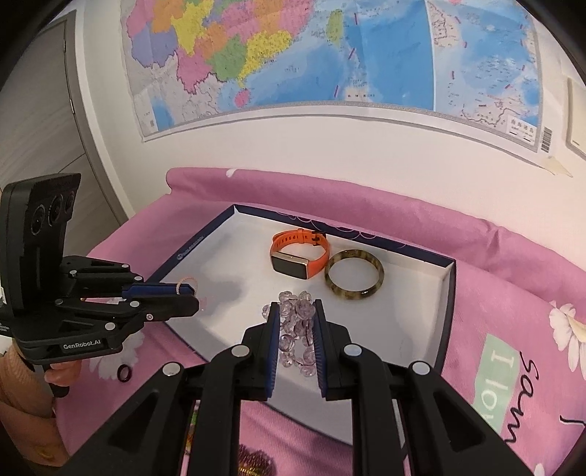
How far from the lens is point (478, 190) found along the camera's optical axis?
19.0 cm

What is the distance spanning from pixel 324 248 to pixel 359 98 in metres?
0.186

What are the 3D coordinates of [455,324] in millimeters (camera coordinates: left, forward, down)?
(-152, 164, 67)

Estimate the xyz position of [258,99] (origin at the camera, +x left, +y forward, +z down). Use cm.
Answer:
(5.4, 27.8, -23.1)

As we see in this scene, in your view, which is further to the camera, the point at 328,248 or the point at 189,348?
the point at 328,248

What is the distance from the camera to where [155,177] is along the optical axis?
2.154 ft

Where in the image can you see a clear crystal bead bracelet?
(297, 311)

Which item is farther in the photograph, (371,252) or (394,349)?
(371,252)

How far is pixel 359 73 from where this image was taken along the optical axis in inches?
7.30

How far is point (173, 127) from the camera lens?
428 mm

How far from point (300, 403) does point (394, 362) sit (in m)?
0.082

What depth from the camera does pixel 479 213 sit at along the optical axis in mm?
204

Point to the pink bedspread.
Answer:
(513, 256)

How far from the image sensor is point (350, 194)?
0.933ft

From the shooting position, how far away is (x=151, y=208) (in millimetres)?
441

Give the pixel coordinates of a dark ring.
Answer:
(125,374)

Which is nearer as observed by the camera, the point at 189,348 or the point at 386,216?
the point at 189,348

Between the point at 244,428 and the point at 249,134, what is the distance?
0.393 meters

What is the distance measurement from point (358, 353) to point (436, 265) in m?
0.174

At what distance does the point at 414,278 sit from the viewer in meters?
0.210
